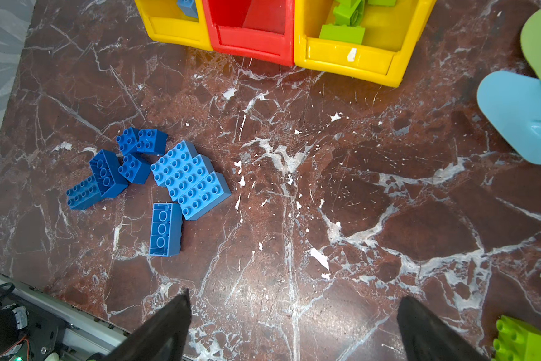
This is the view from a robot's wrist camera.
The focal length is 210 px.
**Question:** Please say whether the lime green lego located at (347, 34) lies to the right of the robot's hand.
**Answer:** Yep

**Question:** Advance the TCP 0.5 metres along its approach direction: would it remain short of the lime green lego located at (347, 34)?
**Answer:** Nope

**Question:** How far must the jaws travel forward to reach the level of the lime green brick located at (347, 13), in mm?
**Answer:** That'd be 224 millimetres.

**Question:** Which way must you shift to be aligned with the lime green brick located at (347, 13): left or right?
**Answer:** right

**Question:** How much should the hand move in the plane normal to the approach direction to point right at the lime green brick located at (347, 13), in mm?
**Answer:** You'd move 66 millimetres to the right and 140 millimetres up.

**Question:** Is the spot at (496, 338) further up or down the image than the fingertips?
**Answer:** In the image, the spot at (496, 338) appears further down.

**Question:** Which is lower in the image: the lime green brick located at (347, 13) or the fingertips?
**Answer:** The fingertips are lower in the image.

